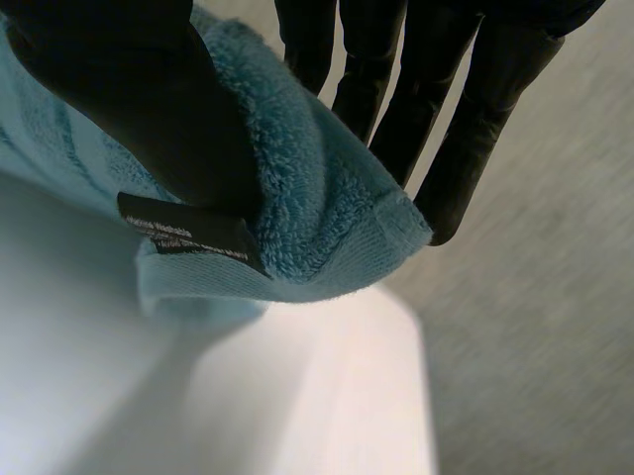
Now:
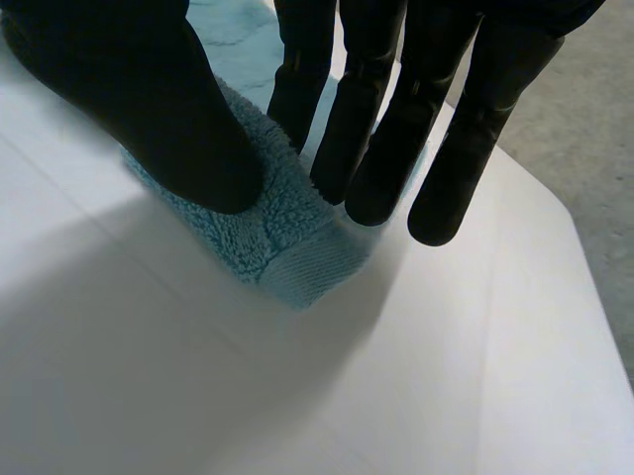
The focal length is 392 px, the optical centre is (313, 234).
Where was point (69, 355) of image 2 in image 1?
out of view
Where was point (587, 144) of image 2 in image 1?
[422, 271]
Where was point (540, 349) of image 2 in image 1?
out of view
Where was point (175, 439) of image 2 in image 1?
out of view
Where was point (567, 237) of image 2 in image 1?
[408, 354]
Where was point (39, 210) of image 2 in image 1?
out of view
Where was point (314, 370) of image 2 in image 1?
out of view
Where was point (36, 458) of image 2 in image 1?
out of view
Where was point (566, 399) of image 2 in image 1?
out of view
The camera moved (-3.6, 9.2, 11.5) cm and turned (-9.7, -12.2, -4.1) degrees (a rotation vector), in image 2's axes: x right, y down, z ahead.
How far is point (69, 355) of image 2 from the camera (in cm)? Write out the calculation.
In image 1: out of view, so can't triangulate
Depth ≈ 8.8 cm
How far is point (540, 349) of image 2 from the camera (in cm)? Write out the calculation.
In image 1: out of view, so can't triangulate
Depth ≈ 22.2 cm
